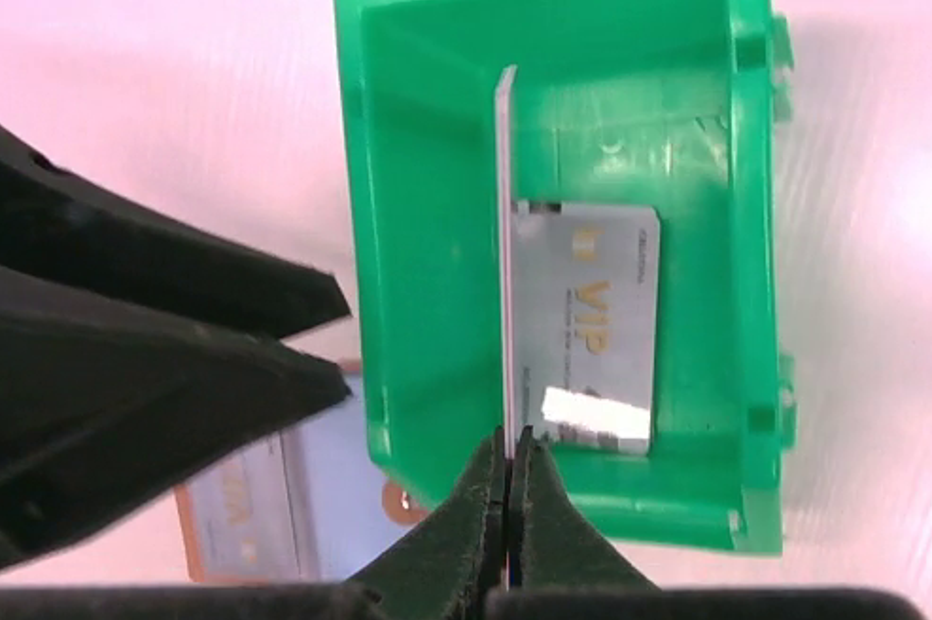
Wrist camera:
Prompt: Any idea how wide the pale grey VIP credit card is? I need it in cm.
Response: Around 5 centimeters

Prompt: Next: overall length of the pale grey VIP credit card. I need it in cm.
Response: Around 9 centimeters

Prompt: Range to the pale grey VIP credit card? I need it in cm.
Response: Around 28 centimeters

